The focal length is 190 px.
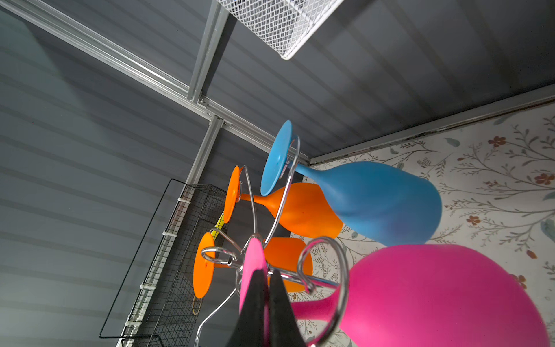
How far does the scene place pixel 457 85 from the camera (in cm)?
34.8

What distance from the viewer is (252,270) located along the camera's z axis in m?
0.111

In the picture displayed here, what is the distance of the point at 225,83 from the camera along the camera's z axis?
53.2 cm

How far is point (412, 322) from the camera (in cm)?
10.6

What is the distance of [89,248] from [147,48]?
48.4 centimetres

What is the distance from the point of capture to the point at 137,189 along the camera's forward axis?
52.7cm

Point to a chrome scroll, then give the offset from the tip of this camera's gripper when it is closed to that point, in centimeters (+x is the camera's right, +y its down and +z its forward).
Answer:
(327, 270), offset (15.5, 19.3, 40.3)

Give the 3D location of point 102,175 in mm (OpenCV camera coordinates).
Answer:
(-420, 14, 495)

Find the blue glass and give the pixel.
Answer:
(375, 204)

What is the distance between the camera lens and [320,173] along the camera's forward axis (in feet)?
0.684

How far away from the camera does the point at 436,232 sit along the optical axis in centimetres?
33.6

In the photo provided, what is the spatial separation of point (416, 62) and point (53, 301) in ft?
2.808

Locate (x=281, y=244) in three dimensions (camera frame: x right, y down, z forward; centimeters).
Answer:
(2.3, 11.5, 31.8)

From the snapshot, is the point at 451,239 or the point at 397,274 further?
the point at 451,239

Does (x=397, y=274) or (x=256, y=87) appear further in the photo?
(x=256, y=87)

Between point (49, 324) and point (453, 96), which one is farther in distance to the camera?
point (49, 324)

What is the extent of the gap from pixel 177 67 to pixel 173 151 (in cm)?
21.9

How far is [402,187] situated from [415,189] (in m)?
0.014

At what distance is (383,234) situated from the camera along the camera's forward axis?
0.194m
